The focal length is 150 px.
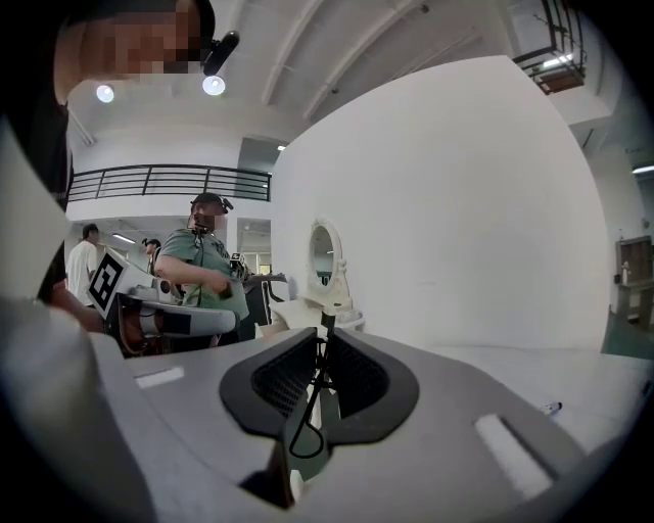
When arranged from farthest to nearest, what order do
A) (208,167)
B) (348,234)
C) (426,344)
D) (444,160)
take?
1. (208,167)
2. (348,234)
3. (426,344)
4. (444,160)

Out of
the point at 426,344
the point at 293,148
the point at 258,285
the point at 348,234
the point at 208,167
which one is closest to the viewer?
the point at 426,344

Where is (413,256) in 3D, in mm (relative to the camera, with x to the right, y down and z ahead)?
(429, -4, 715)

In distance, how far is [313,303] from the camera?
53.34 inches

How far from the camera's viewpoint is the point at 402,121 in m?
0.690

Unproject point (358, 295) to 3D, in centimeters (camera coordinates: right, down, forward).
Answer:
(21.5, 26.8, 105.7)

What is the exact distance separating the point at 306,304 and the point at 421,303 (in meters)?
1.058

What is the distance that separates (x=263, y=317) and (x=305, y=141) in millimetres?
2352

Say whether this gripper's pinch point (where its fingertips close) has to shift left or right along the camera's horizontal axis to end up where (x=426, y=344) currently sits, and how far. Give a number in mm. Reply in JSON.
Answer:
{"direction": "right", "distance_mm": 496}

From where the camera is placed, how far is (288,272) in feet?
7.303

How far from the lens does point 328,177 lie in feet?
4.443

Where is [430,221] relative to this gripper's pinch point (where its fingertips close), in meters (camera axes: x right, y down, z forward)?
(0.489, -0.224, 0.528)

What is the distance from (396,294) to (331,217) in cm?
83.8

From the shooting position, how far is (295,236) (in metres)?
2.000

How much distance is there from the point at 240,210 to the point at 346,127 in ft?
9.378

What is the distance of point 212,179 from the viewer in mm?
2892

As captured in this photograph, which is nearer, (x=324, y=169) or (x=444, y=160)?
(x=444, y=160)

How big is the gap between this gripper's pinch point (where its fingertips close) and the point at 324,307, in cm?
110.2

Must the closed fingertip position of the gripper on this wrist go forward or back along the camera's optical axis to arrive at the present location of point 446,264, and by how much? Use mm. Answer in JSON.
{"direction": "forward", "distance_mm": 472}

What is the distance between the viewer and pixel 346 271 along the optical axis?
1.158 metres

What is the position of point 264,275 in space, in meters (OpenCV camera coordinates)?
(-0.786, 0.220, 1.830)

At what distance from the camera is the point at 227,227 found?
9.603ft

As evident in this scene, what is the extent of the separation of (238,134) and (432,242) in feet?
16.968

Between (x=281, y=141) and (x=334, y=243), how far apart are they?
14.706ft

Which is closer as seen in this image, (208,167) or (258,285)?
(258,285)

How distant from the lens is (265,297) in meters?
1.714
